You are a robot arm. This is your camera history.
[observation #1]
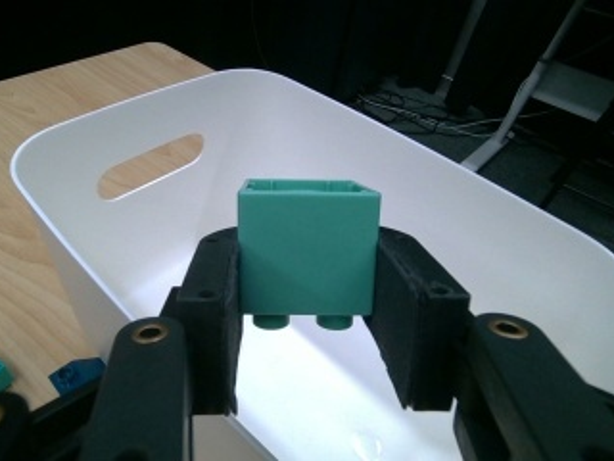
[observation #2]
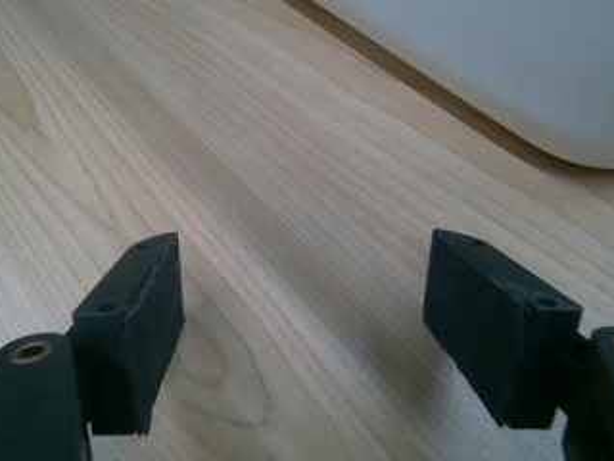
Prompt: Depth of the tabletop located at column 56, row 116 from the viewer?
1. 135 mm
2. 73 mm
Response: 1.

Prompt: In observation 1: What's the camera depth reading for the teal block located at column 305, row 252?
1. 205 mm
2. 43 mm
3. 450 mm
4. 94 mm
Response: 4.

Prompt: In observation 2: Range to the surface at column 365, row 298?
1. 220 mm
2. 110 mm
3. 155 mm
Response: 2.

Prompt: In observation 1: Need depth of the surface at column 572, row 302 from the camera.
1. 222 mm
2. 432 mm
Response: 1.

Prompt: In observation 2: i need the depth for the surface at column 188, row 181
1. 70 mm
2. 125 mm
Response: 2.

